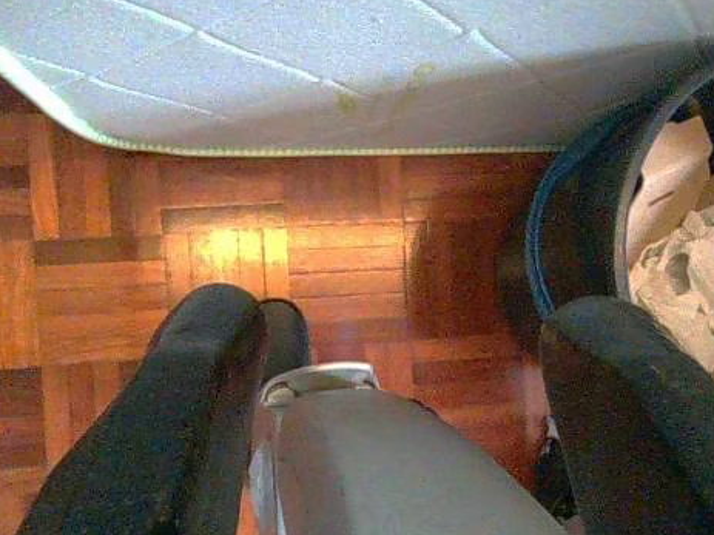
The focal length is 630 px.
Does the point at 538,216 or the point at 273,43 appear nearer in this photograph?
the point at 273,43

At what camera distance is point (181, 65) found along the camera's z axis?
14.49 inches

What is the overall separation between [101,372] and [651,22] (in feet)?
1.72

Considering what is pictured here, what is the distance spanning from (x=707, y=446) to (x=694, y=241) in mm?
484

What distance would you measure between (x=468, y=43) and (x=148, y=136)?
28.0 cm

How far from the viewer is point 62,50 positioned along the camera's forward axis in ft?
1.10

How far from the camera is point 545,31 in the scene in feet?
1.19

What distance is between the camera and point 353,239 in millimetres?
618

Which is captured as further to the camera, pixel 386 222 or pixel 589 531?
pixel 386 222

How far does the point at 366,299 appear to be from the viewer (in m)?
0.62

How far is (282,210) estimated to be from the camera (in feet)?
2.00

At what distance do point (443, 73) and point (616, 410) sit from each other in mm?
367

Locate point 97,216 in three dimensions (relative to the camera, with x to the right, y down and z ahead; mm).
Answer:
(-240, -47, 589)

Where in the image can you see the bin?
(585,207)

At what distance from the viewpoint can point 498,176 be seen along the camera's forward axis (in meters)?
0.63

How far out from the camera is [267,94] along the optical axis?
0.43 meters

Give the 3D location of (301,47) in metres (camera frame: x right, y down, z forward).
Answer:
(-0.031, -0.123, 0.356)

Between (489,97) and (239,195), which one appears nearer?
(489,97)
